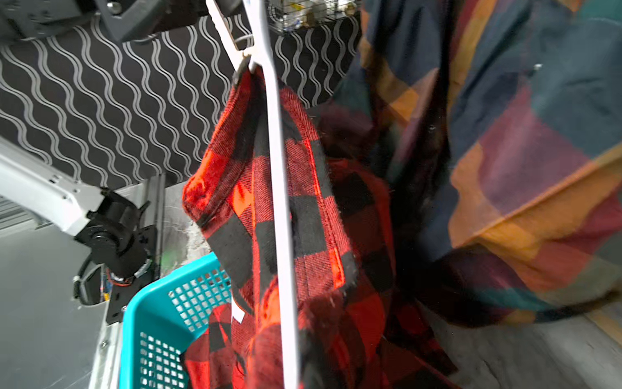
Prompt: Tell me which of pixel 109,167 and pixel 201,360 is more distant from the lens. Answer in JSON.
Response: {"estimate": "pixel 109,167"}

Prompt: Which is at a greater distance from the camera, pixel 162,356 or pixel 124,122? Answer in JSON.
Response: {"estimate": "pixel 124,122"}

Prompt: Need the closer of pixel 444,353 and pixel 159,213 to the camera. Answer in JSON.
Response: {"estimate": "pixel 444,353"}

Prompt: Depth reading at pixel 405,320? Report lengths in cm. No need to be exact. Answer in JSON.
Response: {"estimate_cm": 39}

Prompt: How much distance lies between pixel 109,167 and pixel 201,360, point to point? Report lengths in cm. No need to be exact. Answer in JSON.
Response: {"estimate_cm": 56}

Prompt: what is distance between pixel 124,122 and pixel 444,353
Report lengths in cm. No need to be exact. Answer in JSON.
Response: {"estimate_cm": 77}

